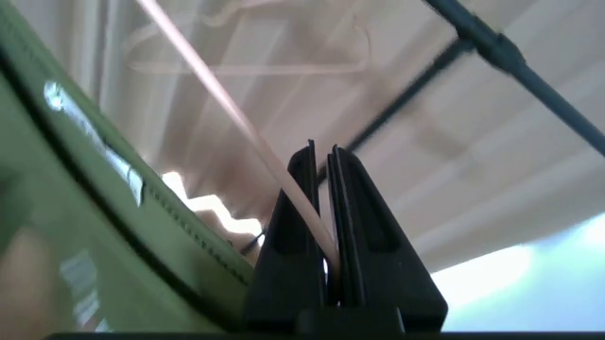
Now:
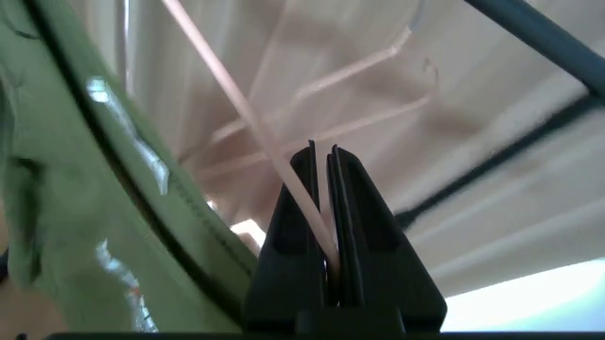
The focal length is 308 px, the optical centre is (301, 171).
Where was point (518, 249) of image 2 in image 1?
[462, 239]
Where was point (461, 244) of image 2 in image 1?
[412, 232]
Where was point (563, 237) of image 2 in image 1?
[500, 227]
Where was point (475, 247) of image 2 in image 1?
[424, 237]
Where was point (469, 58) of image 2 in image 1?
[408, 35]
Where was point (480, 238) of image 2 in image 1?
[428, 226]
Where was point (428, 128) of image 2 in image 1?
[377, 104]
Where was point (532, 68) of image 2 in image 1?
hidden
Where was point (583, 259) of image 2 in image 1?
[515, 248]
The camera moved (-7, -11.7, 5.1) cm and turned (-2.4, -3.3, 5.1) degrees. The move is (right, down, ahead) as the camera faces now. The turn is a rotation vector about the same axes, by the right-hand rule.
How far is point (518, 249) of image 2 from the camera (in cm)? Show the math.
Same point in image 1: (462, 239)
Lens distortion: small
Without the rotation = (462, 239) rotated by (2.4, 3.3, -5.1) degrees = (489, 212)
Disparity in y = 212 - 249 = -37 px
Pixels from centre = 212 - 171 = 41 px
Depth = (focal length * move down - pixels from centre * move ahead) / disparity = (308 * (-11.7) - 41 * 5.1) / (-37) = (-3603.6 - 209.1) / (-37) = -3812.7 / (-37) = 103.0 cm
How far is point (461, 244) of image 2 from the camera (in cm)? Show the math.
Same point in image 1: (412, 232)
Lens distortion: small
Without the rotation = (412, 232) rotated by (2.4, 3.3, -5.1) degrees = (436, 209)
Disparity in y = 209 - 244 = -35 px
Pixels from centre = 209 - 171 = 38 px
Depth = (focal length * move down - pixels from centre * move ahead) / disparity = (308 * (-11.7) - 38 * 5.1) / (-35) = (-3603.6 - 193.8) / (-35) = -3797.4 / (-35) = 108.5 cm
